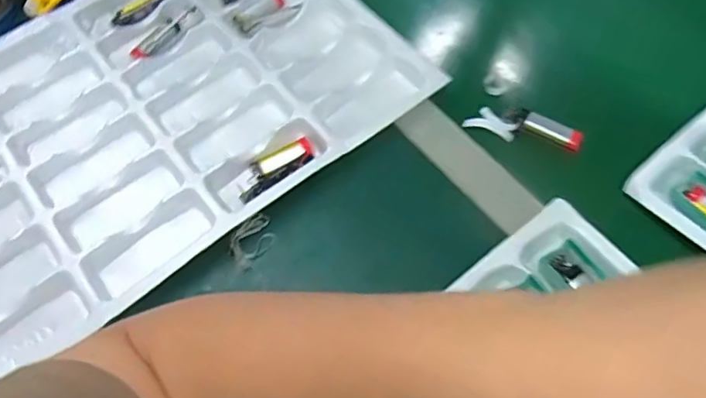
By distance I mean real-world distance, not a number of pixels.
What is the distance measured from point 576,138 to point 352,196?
19.8cm

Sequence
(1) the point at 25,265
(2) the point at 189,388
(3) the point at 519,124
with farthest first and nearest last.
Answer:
(3) the point at 519,124
(1) the point at 25,265
(2) the point at 189,388

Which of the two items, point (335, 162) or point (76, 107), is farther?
point (76, 107)

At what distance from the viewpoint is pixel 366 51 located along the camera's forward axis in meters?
0.530

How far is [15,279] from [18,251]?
2.2 cm

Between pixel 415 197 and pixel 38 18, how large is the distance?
16.16 inches

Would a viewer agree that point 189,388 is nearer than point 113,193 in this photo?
Yes

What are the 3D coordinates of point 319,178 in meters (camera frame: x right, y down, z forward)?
(-0.028, -0.017, 0.455)

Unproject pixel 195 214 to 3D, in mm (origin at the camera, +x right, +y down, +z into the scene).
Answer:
(-132, 12, 462)

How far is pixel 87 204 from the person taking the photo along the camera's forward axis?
1.499 feet

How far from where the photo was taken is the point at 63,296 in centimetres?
43.2

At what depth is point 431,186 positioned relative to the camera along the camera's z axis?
1.527 ft

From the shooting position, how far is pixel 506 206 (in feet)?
1.552

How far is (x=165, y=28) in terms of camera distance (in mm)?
545

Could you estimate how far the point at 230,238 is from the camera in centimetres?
43.5

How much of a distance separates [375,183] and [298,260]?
8.8cm

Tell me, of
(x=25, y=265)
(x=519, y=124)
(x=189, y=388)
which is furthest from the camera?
(x=519, y=124)

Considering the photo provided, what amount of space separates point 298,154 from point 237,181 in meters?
0.057

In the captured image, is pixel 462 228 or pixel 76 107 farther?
pixel 76 107

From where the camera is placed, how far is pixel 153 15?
55.3 cm

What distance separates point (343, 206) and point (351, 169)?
0.030 meters

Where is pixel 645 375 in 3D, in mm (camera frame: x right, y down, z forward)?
(83, 50, 166)

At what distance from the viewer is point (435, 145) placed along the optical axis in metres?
0.489
